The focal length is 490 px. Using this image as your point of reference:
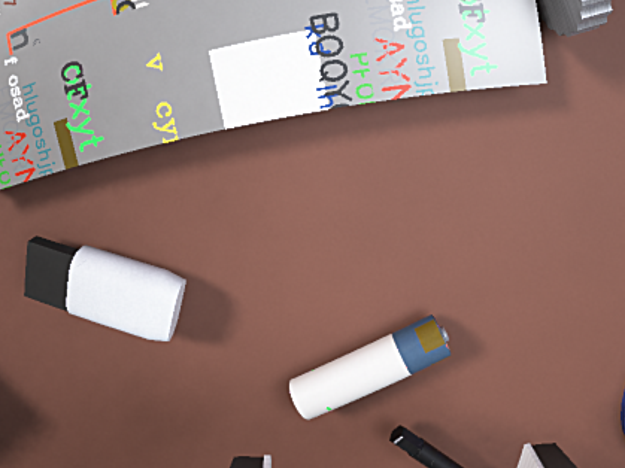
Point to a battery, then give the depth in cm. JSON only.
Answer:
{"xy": [370, 368], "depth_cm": 13.9}

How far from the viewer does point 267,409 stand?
0.159 meters

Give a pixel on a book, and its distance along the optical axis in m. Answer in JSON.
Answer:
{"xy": [205, 24], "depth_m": 0.112}

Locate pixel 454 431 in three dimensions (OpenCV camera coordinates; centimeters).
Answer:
(5.3, 7.2, 16.3)

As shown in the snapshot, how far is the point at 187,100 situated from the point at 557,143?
0.106 m

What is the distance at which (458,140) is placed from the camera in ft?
0.433

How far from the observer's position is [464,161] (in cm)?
13.4

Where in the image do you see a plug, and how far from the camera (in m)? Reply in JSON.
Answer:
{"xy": [105, 288], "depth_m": 0.130}

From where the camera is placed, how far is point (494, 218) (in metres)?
0.139

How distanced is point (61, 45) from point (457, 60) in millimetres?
103

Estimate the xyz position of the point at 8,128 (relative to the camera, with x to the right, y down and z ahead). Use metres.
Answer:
(-0.086, -0.031, 0.118)

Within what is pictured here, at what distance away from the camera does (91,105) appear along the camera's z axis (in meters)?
0.117

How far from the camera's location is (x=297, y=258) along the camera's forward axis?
0.468 ft

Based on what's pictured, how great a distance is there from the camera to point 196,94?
0.117 m

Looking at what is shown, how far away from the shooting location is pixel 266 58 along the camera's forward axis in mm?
114

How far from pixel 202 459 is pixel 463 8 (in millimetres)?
173
